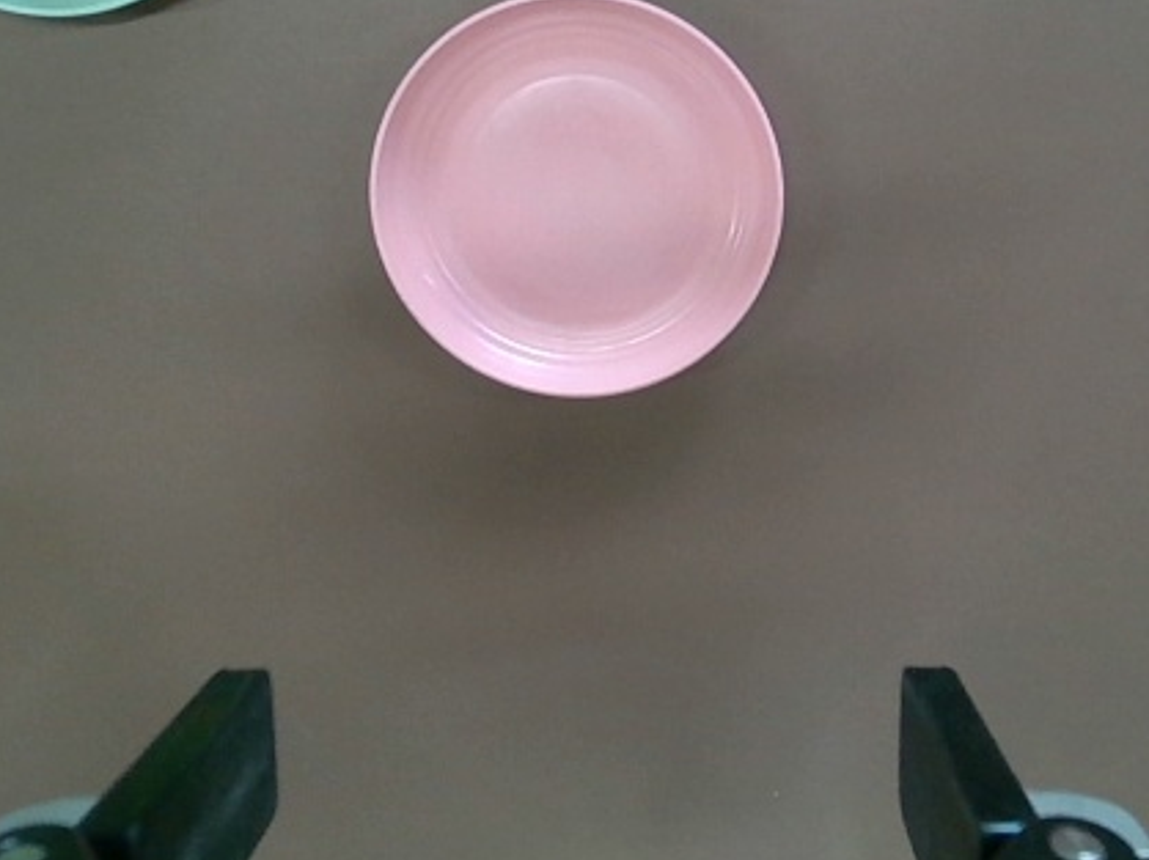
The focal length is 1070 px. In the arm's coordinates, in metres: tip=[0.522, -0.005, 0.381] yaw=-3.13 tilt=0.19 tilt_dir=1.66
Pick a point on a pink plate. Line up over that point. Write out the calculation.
Pink plate: pixel (578, 179)
Where the gripper would land: (623, 204)
Error right in the image ≈ -0.022 m
Error up in the image ≈ 0.012 m
Image right, in the arm's axes = (cos(yaw), sin(yaw)) = (cos(-3.13), sin(-3.13)) = (-1.000, -0.012)
Image up, in the arm's axes = (-sin(yaw), cos(yaw)) = (0.012, -1.000)
Move = error right * image right + error up * image up = -0.022 * (-1.000, -0.012) + 0.012 * (0.012, -1.000) = (0.022, -0.012) m
Target = tip + move = (0.522, -0.005) + (0.022, -0.012) = (0.544, -0.017) m
Length of the move = sqrt(0.022^2 + (-0.012)^2) = 0.025 m
Lined up to begin with (within 0.02 m)? 0.025 >= 0.02, so no
